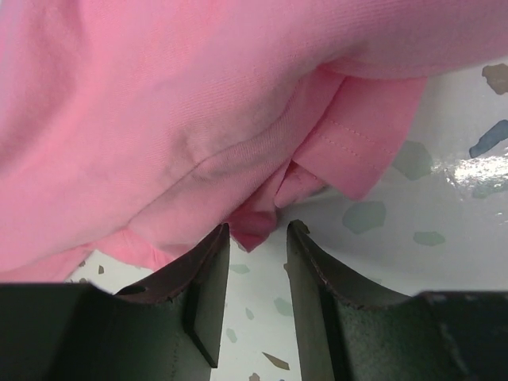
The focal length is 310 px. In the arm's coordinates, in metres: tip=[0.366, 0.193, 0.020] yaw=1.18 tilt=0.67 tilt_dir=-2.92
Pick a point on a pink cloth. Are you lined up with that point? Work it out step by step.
Pink cloth: pixel (161, 121)
Going straight down, the gripper lands at: (259, 230)
Offset right in the picture ≈ -0.021 m
Offset up in the picture ≈ 0.055 m
Picture right, in the arm's axes = (cos(yaw), sin(yaw)) = (cos(1.18), sin(1.18)) = (0.381, 0.925)
Picture up, in the arm's axes = (-sin(yaw), cos(yaw)) = (-0.925, 0.381)
Move = offset right × picture right + offset up × picture up = -0.021 × (0.381, 0.925) + 0.055 × (-0.925, 0.381) = (-0.059, 0.002) m
Goal = tip + move = (0.366, 0.193) + (-0.059, 0.002) = (0.307, 0.195) m
Distance to move = √((-0.059)² + 0.002²) = 0.059 m
Lined up (within 0.02 m)? 0.059 ≥ 0.02, so no
